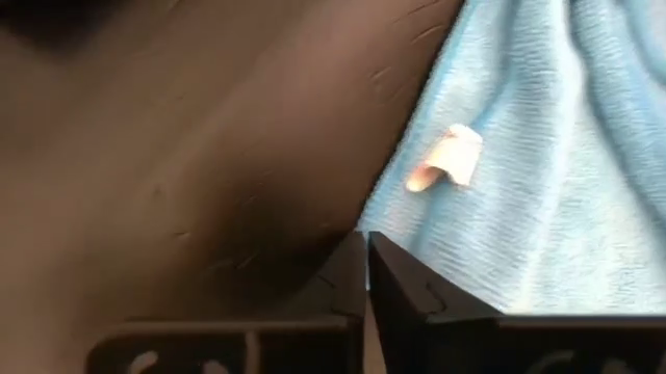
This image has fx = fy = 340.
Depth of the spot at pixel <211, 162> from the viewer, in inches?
Maybe 4.1in.

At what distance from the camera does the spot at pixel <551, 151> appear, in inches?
Approximately 4.5in.

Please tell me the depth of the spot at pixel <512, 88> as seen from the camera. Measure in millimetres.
About 116mm.

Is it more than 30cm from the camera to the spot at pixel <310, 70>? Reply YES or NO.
NO

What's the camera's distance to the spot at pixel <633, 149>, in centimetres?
Roughly 13.0cm from the viewpoint.

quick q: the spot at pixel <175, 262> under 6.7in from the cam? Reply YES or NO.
YES

